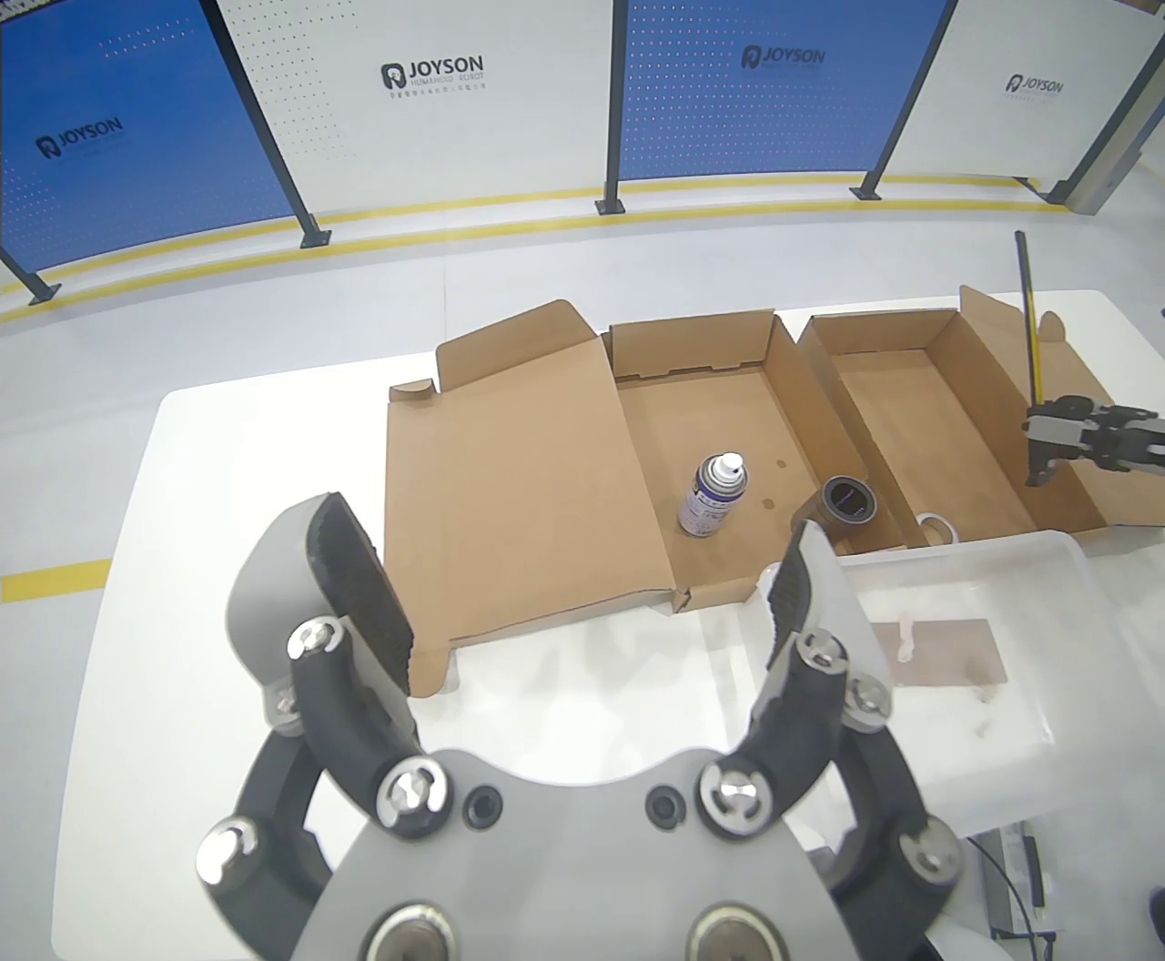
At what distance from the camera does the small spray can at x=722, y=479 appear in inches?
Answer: 14.4 inches
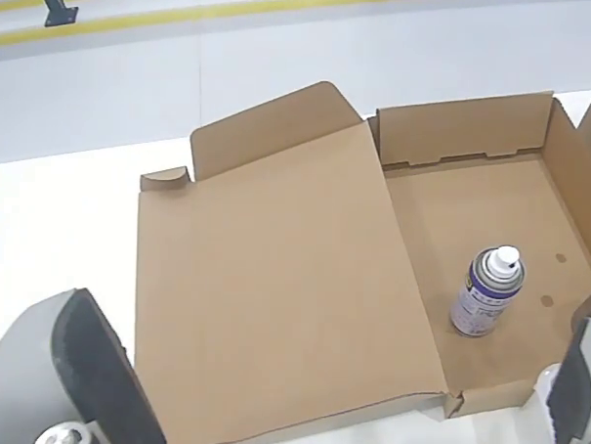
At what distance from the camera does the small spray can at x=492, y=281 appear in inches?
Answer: 14.6 inches
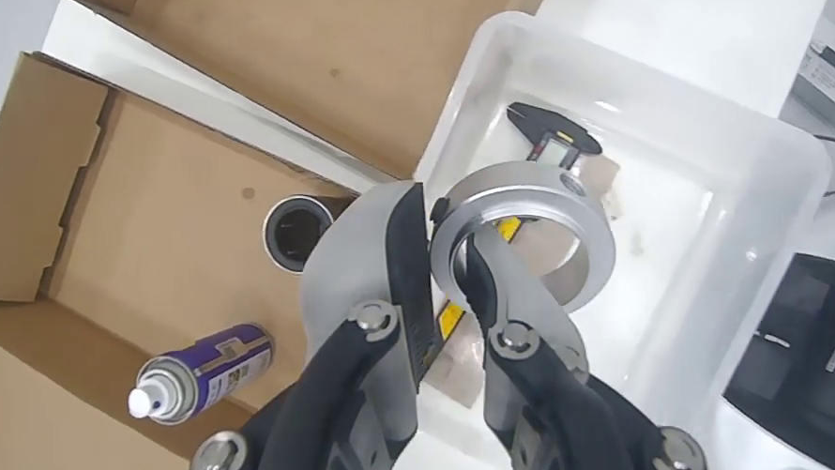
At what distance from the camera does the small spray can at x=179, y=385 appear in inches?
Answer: 10.4 inches
